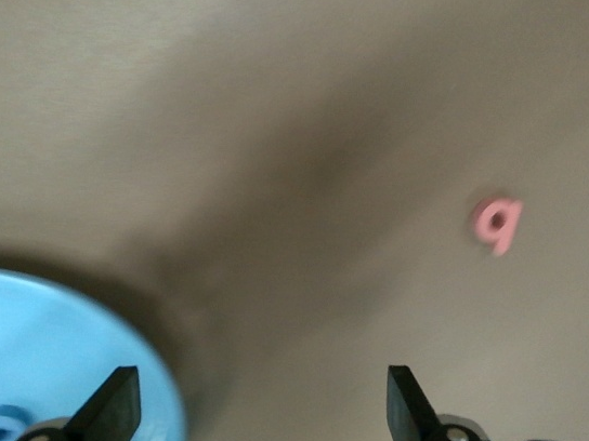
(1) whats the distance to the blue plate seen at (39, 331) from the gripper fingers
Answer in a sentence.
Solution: The distance separating the blue plate seen at (39, 331) from the fingertips is 129 millimetres.
